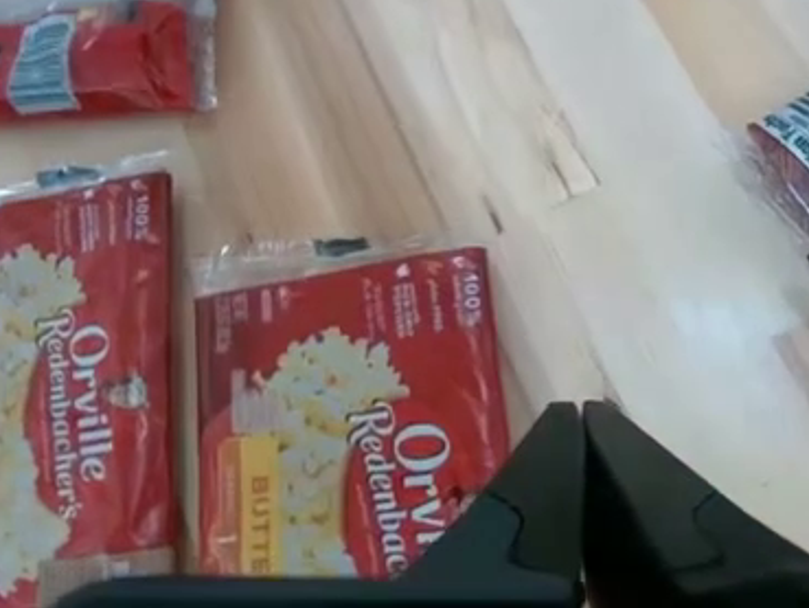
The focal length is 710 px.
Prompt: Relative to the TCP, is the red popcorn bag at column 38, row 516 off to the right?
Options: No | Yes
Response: No

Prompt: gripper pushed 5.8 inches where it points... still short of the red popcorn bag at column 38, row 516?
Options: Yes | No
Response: No

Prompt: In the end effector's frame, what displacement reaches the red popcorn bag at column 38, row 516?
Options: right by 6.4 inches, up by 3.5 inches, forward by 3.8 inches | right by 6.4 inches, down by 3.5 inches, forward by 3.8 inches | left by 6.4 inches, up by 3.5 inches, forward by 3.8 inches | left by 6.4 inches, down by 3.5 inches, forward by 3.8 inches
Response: left by 6.4 inches, down by 3.5 inches, forward by 3.8 inches

